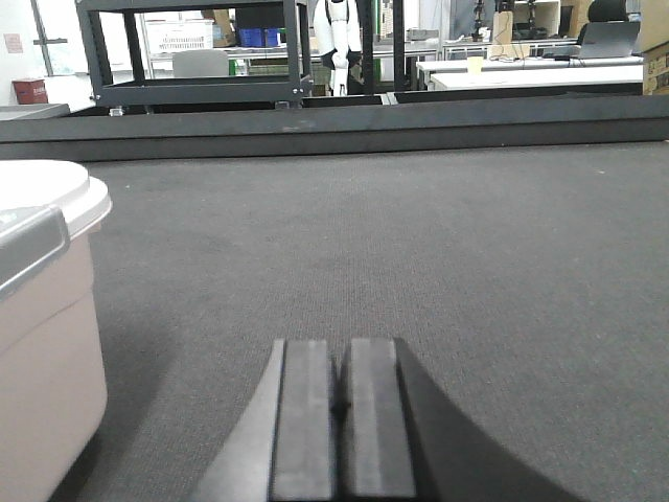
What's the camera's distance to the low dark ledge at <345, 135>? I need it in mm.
910 millimeters
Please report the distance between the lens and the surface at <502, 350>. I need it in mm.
367 millimeters
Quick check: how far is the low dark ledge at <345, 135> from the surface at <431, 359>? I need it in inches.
24.0 inches
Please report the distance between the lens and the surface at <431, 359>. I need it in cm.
36.3 centimeters
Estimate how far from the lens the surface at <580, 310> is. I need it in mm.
412 millimeters
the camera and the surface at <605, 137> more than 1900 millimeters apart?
No
